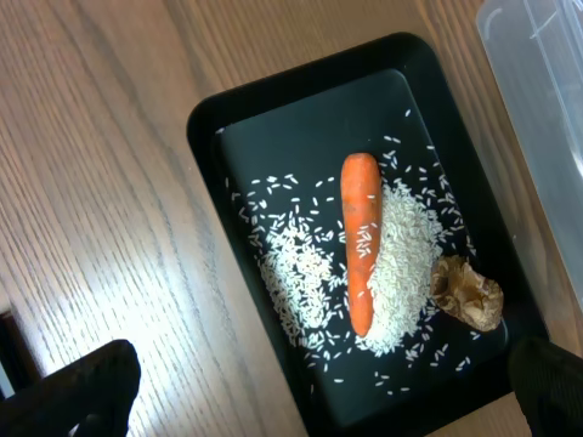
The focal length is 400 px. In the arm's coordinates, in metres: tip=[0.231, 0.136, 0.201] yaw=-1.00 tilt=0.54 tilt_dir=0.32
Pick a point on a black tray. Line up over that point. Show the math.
Black tray: pixel (278, 128)
Where the gripper would land: (283, 280)
Offset right in the image ≈ -0.005 m
Offset up in the image ≈ 0.118 m
Image right, in the arm's axes = (cos(yaw), sin(yaw)) = (cos(-1.00), sin(-1.00)) = (0.540, -0.841)
Image up, in the arm's axes = (-sin(yaw), cos(yaw)) = (0.841, 0.540)
Move = offset right × image right + offset up × image up = -0.005 × (0.540, -0.841) + 0.118 × (0.841, 0.540) = (0.097, 0.068) m
Target = tip + move = (0.231, 0.136) + (0.097, 0.068) = (0.328, 0.204) m
Length of the move = √(0.097² + 0.068²) = 0.118 m
Lined up already (within 0.02 m)? 0.118 ≥ 0.02, so no
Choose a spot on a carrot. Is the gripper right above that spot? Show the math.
Carrot: pixel (362, 187)
Where the gripper would land: (283, 280)
Offset right in the image ≈ 0.055 m
Offset up in the image ≈ 0.069 m
Image right, in the arm's axes = (cos(yaw), sin(yaw)) = (cos(-1.00), sin(-1.00)) = (0.540, -0.841)
Image up, in the arm's axes = (-sin(yaw), cos(yaw)) = (0.841, 0.540)
Move = offset right × image right + offset up × image up = 0.055 × (0.540, -0.841) + 0.069 × (0.841, 0.540) = (0.088, -0.009) m
Target = tip + move = (0.231, 0.136) + (0.088, -0.009) = (0.319, 0.127) m
Length of the move = √(0.088² + (-0.009)²) = 0.088 m
Lined up (within 0.02 m)? 0.088 ≥ 0.02, so no
